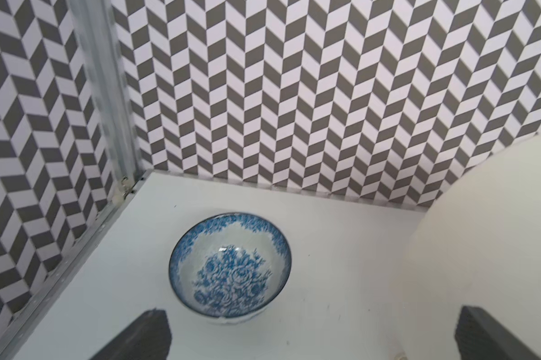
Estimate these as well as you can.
**distance left right from fingers to the blue-and-white bowl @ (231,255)?**
left 7cm

**how far till the fingertips are even with the blue-and-white bowl**
20cm

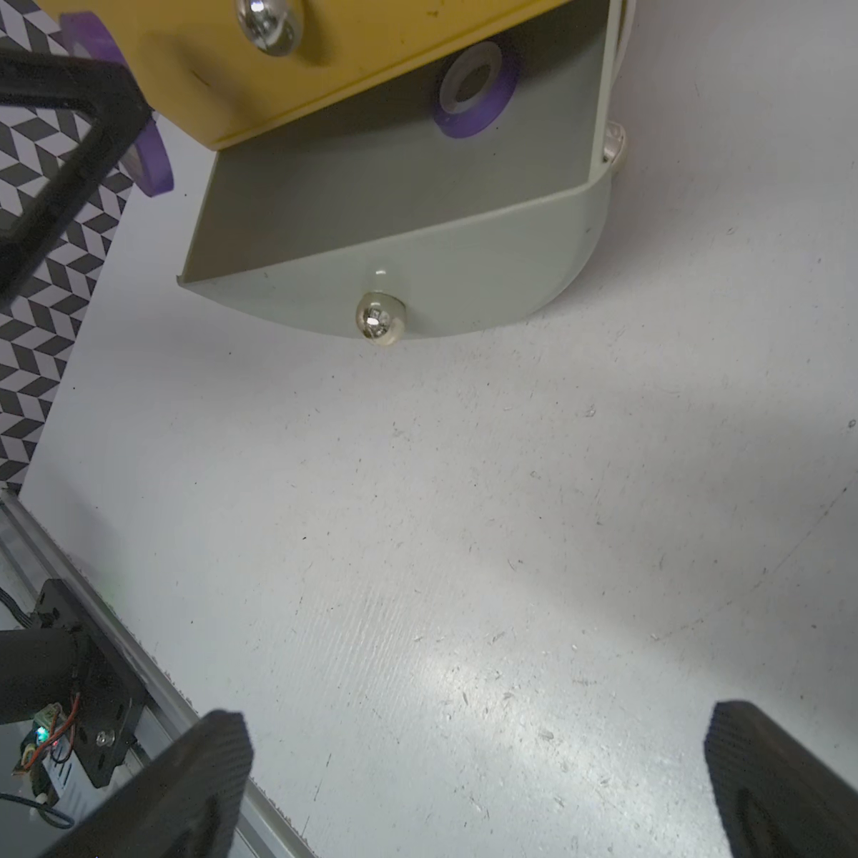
**distance left right from fingers to the yellow drawer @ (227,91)?**
left 9cm

**how far till the fingertips are even with the yellow drawer**
18cm

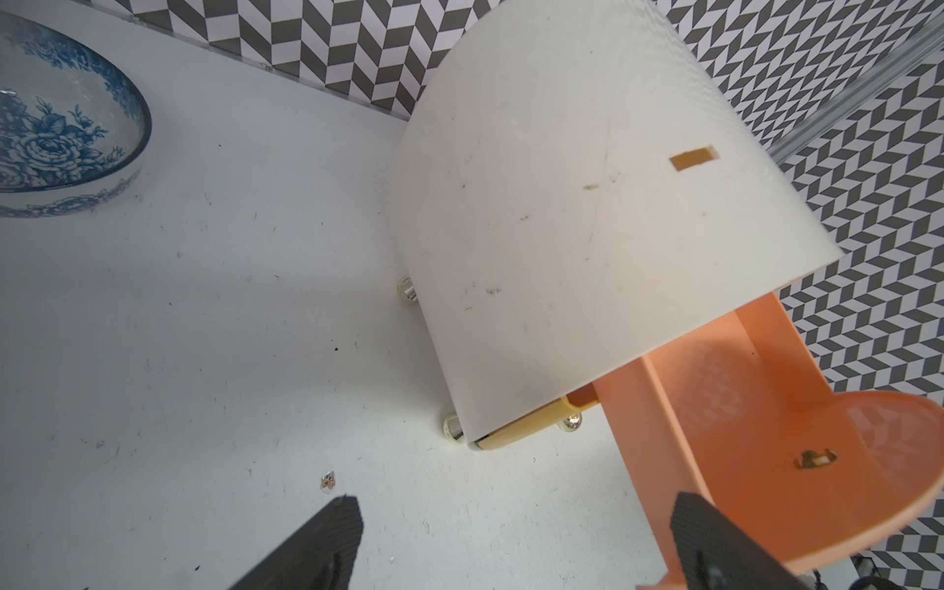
**distance left right from fingers to the blue-and-white bowl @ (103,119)?**
left 27cm

**how far till the fingertips are even with the blue-and-white bowl**
20cm

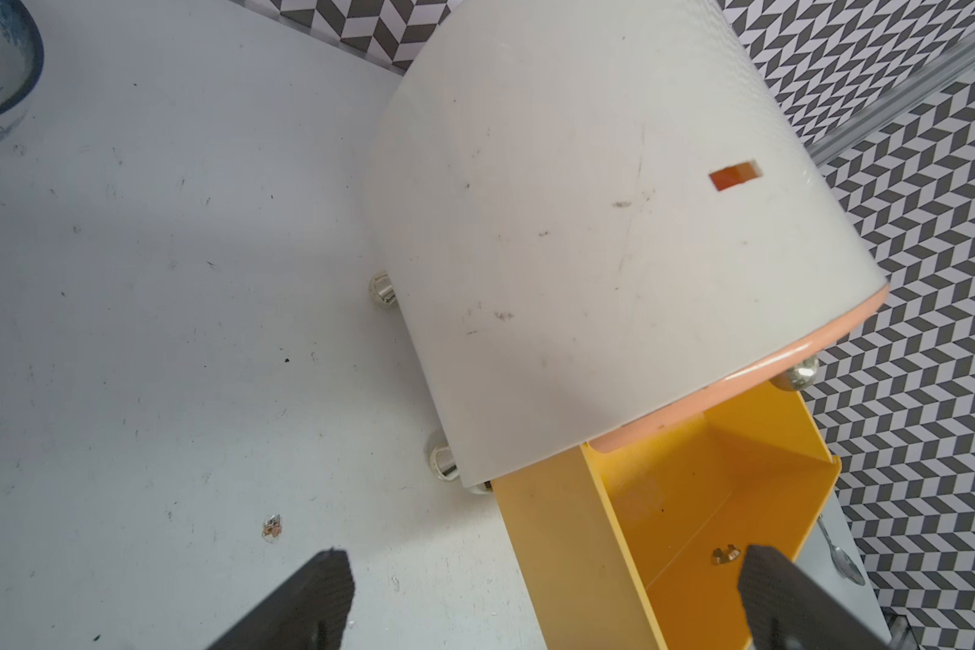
**distance left right from fingers to the yellow drawer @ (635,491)?**
right 8cm

**how far till the fingertips are even with the yellow drawer**
13cm

